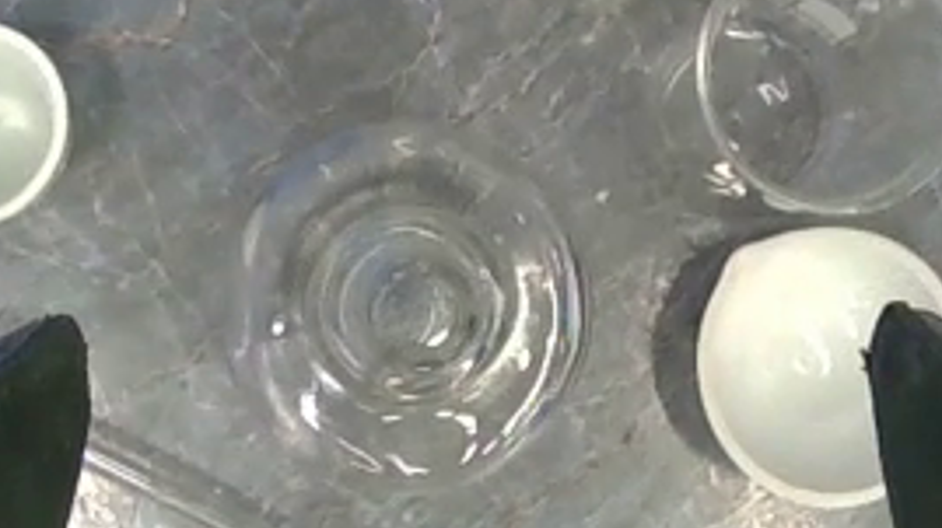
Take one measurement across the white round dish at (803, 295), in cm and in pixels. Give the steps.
Physical size ≈ 6.4 cm
Opposite edges: (758, 483), (866, 232)
Size in pixels = √((866 − 758)² + (483 − 232)²) = 273 px
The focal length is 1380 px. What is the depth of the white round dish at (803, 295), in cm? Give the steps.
Depth = focal length × physical size ÷ size in pixels = 1380 × 6.4 ÷ 273 = 32.4 cm
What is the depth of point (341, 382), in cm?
33.2
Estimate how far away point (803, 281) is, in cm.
32.6
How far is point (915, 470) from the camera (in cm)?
13.5
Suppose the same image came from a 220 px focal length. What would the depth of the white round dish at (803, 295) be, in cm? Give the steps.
Depth = focal length × physical size ÷ size in pixels = 220 × 6.4 ÷ 273 = 5.2 cm
